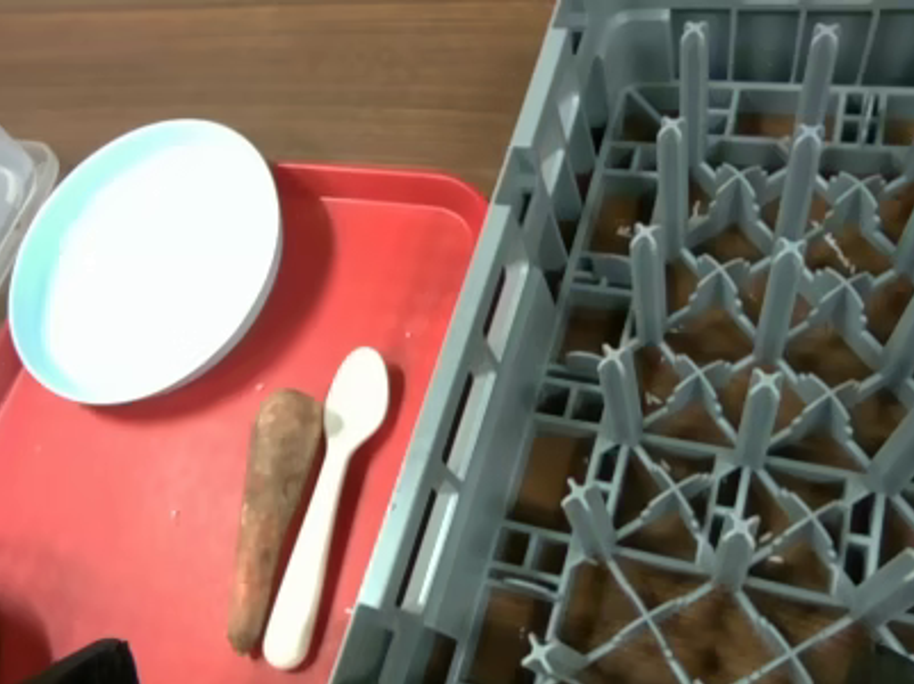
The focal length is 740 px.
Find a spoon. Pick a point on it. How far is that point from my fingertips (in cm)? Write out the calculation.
Where the fingertips would meet: at (488, 680), depth ≈ 9.5 cm
Spoon: at (356, 400), depth ≈ 37.4 cm
Ahead = object depth - fingertip depth = 37.4 - 9.5 = 27.9 cm
Right of the fingertips ≈ -6.7 cm
Down from the fingertips ≈ -3.9 cm
Total distance = √(ahead² + right² + down²) = √(27.9² + (-6.7)² + (-3.9)²) = 29.0 cm
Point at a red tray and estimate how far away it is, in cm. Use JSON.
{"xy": [69, 514], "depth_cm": 40.1}
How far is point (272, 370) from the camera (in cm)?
40.6
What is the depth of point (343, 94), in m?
0.48
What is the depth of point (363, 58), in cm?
49.4
